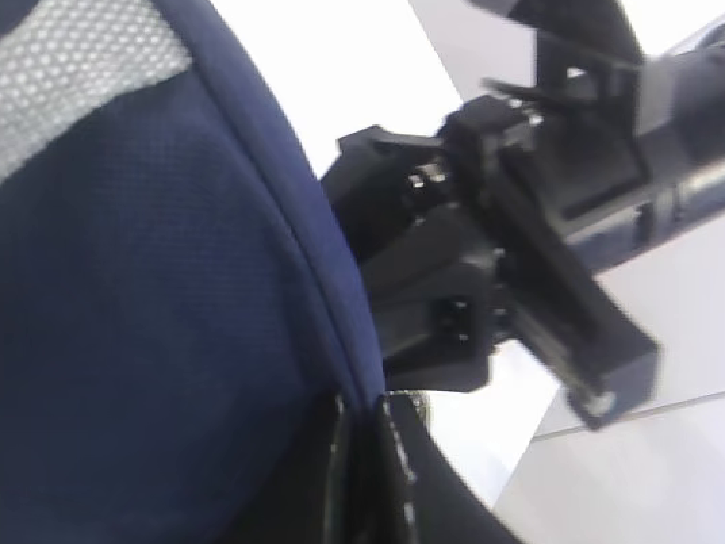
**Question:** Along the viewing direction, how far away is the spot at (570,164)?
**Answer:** 19.6 cm

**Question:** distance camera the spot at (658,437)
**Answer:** 91.6 cm

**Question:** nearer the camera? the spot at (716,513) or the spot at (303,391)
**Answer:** the spot at (303,391)

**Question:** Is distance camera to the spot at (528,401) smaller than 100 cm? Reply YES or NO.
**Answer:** YES

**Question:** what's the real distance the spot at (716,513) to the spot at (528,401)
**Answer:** 43.4 cm

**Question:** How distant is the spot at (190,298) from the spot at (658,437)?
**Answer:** 94.4 cm

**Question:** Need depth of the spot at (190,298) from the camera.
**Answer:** 10.3 cm

